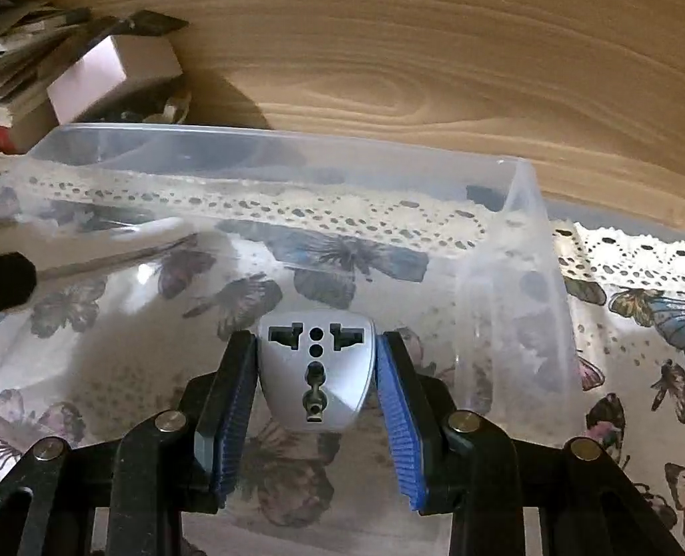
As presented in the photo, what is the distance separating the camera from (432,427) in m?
0.080

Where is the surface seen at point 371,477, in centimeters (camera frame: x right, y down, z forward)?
(1.3, 7.9, 15.0)

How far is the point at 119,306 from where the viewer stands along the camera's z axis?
0.643ft

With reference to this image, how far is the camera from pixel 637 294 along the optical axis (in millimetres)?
206

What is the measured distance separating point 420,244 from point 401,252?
12 millimetres

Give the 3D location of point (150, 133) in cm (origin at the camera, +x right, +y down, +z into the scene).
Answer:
(-9.6, -7.2, 18.2)

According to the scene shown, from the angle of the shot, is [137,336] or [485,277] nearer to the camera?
[137,336]

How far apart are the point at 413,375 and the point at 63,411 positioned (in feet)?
0.532

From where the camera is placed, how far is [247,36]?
0.241 metres

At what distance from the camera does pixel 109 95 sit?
0.688ft

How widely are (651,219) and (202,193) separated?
350mm

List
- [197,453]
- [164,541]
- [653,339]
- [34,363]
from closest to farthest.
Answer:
1. [164,541]
2. [197,453]
3. [34,363]
4. [653,339]

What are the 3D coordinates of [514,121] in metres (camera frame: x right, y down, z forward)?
(0.121, -0.105, 0.253)

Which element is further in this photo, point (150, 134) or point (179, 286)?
point (179, 286)

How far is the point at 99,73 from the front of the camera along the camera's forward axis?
7.84 inches

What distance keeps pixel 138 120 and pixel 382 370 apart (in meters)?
0.237

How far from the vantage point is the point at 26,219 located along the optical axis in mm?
182

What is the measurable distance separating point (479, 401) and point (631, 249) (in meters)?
0.147

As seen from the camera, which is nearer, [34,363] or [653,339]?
[34,363]

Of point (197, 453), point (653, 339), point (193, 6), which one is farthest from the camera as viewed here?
point (193, 6)

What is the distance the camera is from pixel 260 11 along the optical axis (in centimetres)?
22.6

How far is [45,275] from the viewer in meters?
0.118

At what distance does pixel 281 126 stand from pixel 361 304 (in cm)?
16.2
